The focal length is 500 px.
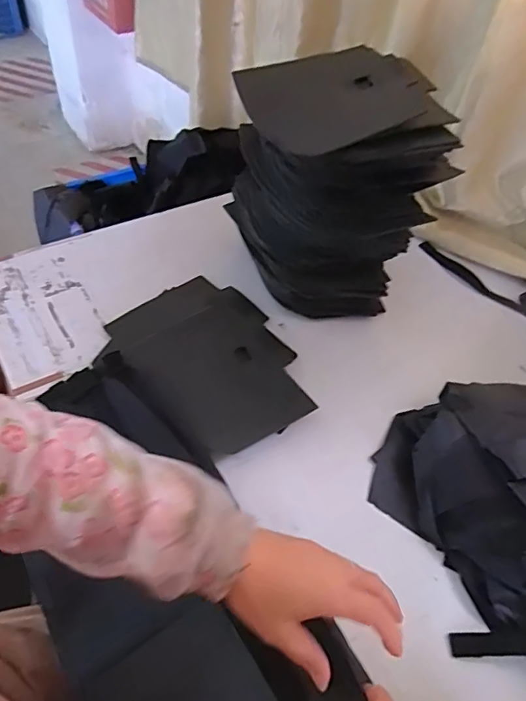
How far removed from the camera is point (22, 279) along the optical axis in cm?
76.1

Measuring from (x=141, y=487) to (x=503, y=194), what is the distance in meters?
0.813

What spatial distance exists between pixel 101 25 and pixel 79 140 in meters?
0.537

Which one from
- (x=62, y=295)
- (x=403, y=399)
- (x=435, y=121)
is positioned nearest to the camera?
(x=435, y=121)

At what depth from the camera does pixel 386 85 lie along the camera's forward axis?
586mm

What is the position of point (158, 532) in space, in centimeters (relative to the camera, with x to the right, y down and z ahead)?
(-7.1, 12.4, 34.1)

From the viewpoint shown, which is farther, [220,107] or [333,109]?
[220,107]

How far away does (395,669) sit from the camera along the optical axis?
48.4 centimetres

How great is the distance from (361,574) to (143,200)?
1029mm

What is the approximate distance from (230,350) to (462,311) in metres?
0.386

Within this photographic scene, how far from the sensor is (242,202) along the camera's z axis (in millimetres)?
745

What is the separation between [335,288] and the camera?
72.5 centimetres

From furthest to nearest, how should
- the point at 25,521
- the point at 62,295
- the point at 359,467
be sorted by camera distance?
the point at 62,295
the point at 359,467
the point at 25,521

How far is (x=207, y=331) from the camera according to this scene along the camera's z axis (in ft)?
2.287

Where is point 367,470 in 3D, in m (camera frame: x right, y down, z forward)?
(0.126, 0.145, 0.606)

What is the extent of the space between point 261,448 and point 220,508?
9.93 inches

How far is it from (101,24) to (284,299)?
1.683 meters

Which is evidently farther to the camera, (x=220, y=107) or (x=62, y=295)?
(x=220, y=107)

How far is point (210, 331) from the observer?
69.8cm

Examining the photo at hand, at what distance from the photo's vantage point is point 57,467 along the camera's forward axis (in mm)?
331

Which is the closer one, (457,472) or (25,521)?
(25,521)

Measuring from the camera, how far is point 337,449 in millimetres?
620

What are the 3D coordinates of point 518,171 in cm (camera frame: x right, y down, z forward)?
(42.9, -29.9, 83.9)
